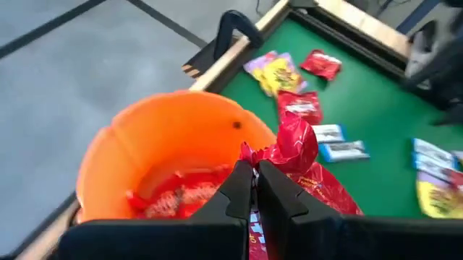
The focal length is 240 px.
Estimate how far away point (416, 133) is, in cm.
44.6
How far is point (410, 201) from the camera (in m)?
0.376
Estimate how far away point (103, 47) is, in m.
1.435
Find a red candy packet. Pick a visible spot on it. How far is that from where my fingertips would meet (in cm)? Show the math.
Where the fingertips would meet: at (254, 173), depth ≈ 11.0 cm
Red candy packet: at (301, 104), depth ≈ 40.8 cm
Forward = object depth - fingertip depth = 40.8 - 11.0 = 29.8 cm
Right of the fingertips ≈ 10.9 cm
Down from the fingertips ≈ -6.7 cm
Straight-line distance = √(forward² + right² + down²) = √(29.8² + 10.9² + (-6.7)²) = 32.4 cm
